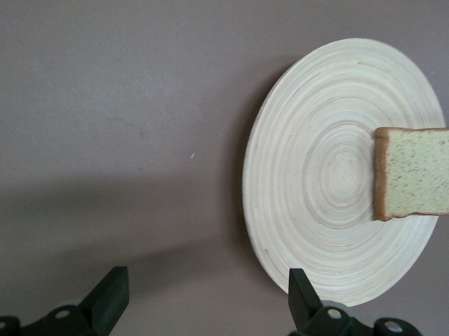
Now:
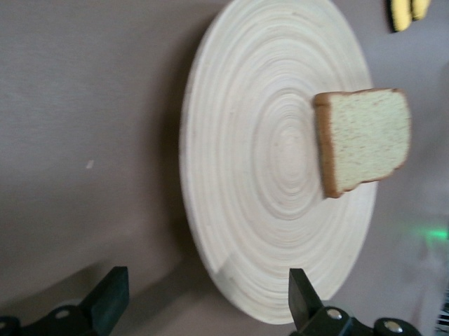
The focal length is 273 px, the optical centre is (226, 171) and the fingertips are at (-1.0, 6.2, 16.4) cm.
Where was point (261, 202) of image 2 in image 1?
[306, 206]
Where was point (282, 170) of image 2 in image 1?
[331, 186]
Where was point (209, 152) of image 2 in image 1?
[266, 160]
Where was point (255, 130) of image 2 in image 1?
[310, 150]
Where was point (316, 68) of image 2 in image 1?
[381, 106]
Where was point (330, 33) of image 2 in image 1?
[399, 77]
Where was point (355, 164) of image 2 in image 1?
[409, 195]
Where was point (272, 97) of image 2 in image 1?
[331, 127]
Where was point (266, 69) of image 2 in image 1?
[328, 105]
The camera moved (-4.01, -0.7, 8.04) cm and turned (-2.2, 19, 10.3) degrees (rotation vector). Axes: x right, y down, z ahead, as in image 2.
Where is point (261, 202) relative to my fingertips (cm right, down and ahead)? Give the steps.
Match in image 1: (306, 206)
Lens distortion: small
Corrected for the turn = (306, 206) rotated by (2.2, -19, -10.3) degrees = (217, 188)
Parallax in x = 217 - 261 = -44 px
Pixels from centre = 217 - 226 = -9 px
Depth = (focal length × move right - pixels from centre × move ahead) / parallax = (273 × (-4.01) - (-9) × 8.04) / (-44) = (-1094.73 - (-72.36)) / (-44) = -1022.37 / (-44) = 23.2 cm
Right of the camera = (x - centre x) × depth / focal length = (261 - 226) × 23.2 / 273 = 3.0 cm
Down from the camera = (y - centre y) × depth / focal length = (202 - 171) × 23.2 / 273 = 2.6 cm
Offset = (right, down, depth) - fingertips = (3.0, 2.6, 23.2) - (-1.0, 6.2, 16.4) = (4.0, -3.6, 6.8) cm
Would closing now pinch that exact spot? no
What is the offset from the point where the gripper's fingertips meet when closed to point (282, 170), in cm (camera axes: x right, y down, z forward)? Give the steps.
Match in image 1: (331, 186)
Lens distortion: small
Corrected for the turn = (331, 186) rotated by (2.2, -19, -10.3) degrees = (236, 165)
Parallax in x = 236 - 282 = -46 px
Pixels from centre = 236 - 226 = 10 px
Depth = (focal length × move right - pixels from centre × move ahead) / parallax = (273 × (-4.01) - 10 × 8.04) / (-46) = (-1094.73 - 80.4) / (-46) = -1175.13 / (-46) = 25.5 cm
Right of the camera = (x - centre x) × depth / focal length = (282 - 226) × 25.5 / 273 = 5.2 cm
Down from the camera = (y - centre y) × depth / focal length = (170 - 171) × 25.5 / 273 = -0.1 cm
Offset = (right, down, depth) - fingertips = (5.2, -0.1, 25.5) - (-1.0, 6.2, 16.4) = (6.2, -6.3, 9.1) cm
Would closing now pinch that exact spot? no
